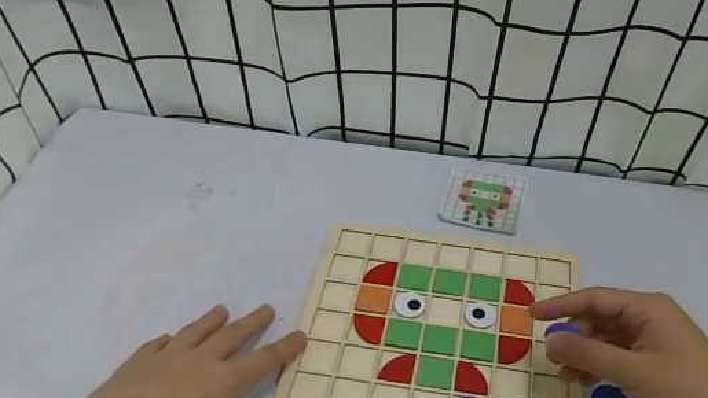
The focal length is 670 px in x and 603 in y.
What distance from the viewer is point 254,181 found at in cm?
64.7

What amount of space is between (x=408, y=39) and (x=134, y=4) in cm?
24.1

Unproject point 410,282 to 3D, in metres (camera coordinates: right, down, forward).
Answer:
(0.047, 0.077, 0.558)

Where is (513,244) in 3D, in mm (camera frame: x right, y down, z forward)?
(142, 46, 586)

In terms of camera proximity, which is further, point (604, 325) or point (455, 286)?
point (455, 286)

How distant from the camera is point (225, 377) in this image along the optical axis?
44.2 cm

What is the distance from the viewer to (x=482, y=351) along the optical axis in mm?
514

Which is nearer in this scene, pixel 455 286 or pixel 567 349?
pixel 567 349

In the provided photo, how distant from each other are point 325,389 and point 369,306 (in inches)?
3.19

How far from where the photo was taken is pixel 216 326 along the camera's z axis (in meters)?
0.515

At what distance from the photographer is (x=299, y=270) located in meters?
0.567

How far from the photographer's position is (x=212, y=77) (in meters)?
0.662

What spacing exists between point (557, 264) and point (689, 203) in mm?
170

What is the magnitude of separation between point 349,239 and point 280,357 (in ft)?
0.463

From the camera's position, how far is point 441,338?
0.522 meters

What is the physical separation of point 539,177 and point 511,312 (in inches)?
7.12

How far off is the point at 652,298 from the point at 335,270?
259 mm

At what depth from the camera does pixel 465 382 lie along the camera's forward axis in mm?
498

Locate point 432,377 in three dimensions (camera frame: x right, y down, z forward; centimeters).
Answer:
(5.9, 14.8, 50.1)

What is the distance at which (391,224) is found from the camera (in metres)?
0.601
